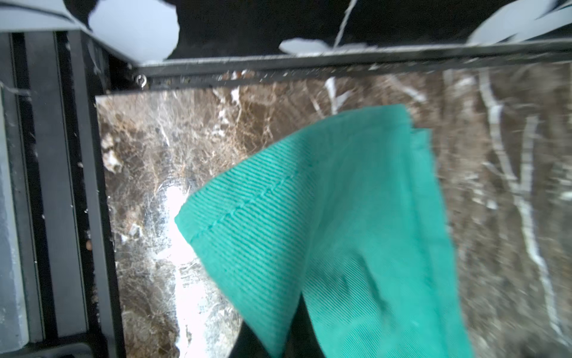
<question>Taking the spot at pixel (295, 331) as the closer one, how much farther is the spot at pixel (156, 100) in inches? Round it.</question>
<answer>4</answer>
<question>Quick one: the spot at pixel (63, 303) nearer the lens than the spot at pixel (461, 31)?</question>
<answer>Yes</answer>
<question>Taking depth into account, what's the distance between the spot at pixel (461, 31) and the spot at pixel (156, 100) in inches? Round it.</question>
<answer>13</answer>
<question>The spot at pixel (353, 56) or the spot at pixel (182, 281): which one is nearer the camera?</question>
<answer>spot at pixel (182, 281)</answer>
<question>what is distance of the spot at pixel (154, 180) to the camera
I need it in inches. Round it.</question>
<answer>6</answer>
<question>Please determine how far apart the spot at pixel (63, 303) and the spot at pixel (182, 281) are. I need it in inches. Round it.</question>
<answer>3</answer>
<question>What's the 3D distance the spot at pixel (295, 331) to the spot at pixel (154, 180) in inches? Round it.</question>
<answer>6</answer>
